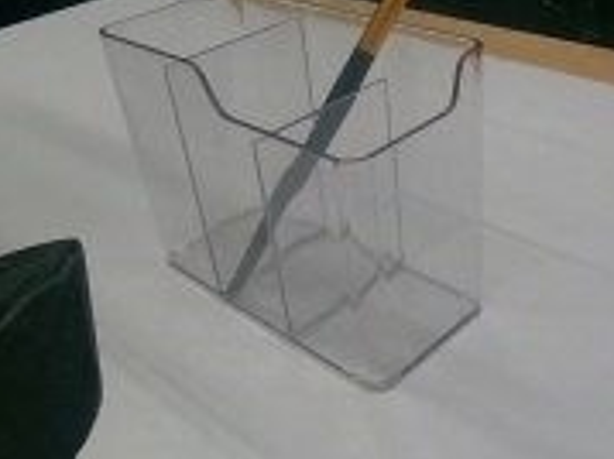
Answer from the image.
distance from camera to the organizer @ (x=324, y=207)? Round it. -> Close to 21 cm.
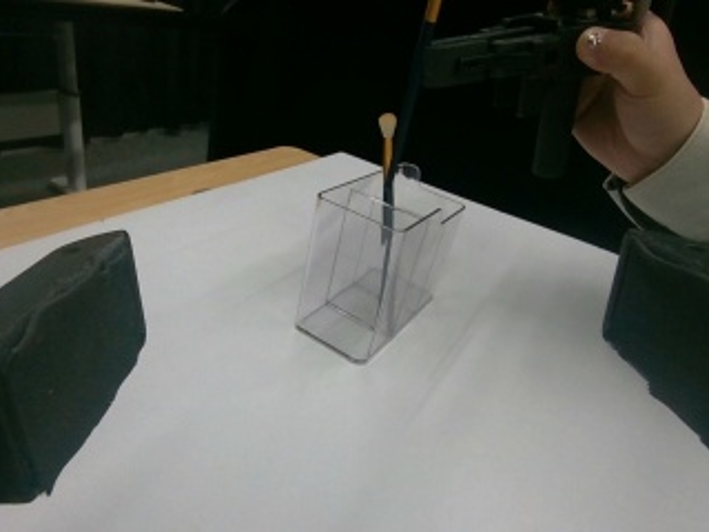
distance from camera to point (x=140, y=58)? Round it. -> Close to 228 cm.
